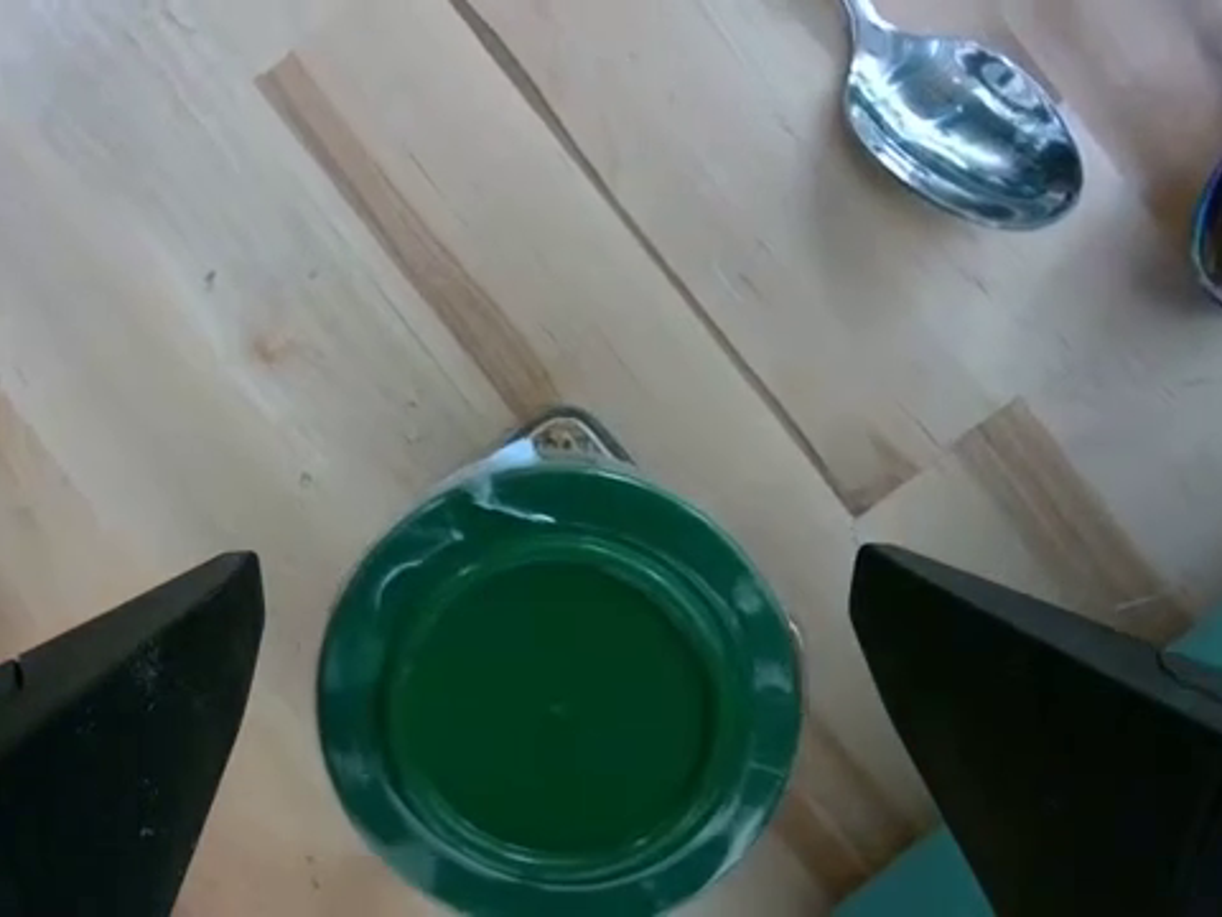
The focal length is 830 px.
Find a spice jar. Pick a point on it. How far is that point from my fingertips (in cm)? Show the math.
Where the fingertips would meet: at (580, 595), depth ≈ 10.9 cm
Spice jar: at (558, 686), depth ≈ 7.4 cm
Forward = object depth - fingertip depth = 7.4 - 10.9 = -3.5 cm
Right of the fingertips ≈ -0.5 cm
Down from the fingertips ≈ 0.2 cm
Total distance = sqrt(forward^2 + right^2 + down^2) = sqrt((-3.5)^2 + (-0.5)^2 + 0.2^2) = 3.5 cm
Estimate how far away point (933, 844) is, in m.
0.17
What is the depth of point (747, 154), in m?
0.17
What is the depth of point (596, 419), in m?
0.18
